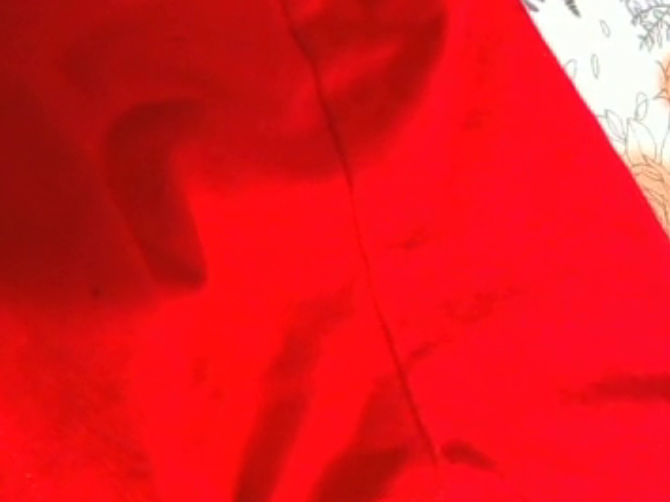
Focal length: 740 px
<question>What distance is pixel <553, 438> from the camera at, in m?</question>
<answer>0.212 meters.</answer>
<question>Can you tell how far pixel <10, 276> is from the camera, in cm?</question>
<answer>13.8 centimeters.</answer>
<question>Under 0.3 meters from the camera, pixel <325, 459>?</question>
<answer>Yes.</answer>
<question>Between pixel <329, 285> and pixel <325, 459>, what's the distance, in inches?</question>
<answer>1.6 inches.</answer>
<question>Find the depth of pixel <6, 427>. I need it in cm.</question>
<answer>14.2 centimeters.</answer>
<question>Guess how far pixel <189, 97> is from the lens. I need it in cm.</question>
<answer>17.2 centimeters.</answer>
